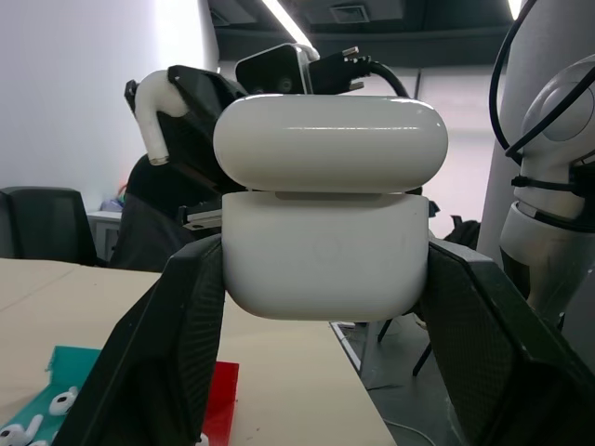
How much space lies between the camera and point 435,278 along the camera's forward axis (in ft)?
0.286

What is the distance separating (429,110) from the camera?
3.09 inches

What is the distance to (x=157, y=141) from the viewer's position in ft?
0.474

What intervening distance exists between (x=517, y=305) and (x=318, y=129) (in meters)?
0.050

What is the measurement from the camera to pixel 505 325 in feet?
0.197

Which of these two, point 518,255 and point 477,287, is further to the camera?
point 518,255

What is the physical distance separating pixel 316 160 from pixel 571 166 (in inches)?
10.55

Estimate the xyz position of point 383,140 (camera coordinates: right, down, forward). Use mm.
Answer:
(18, -17, 74)

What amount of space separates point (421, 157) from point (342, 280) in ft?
0.105

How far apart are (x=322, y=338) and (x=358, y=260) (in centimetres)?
42.6

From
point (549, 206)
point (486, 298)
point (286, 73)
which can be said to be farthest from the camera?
point (549, 206)

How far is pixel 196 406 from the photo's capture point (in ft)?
0.226

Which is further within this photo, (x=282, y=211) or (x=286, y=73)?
(x=286, y=73)

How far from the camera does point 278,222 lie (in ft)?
0.278

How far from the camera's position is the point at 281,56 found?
19.5 centimetres

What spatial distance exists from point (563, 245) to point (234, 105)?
0.964 ft

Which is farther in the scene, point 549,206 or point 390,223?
point 549,206

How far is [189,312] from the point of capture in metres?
0.066

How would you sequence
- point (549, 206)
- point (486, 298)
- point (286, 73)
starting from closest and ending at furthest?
point (486, 298) < point (286, 73) < point (549, 206)

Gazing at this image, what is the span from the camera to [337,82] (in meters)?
0.194

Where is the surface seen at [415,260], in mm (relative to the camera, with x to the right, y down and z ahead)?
(28, 8, 85)

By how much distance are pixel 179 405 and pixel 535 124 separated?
0.310 meters

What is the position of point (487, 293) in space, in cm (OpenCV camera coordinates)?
(3.5, 1.2, 6.6)
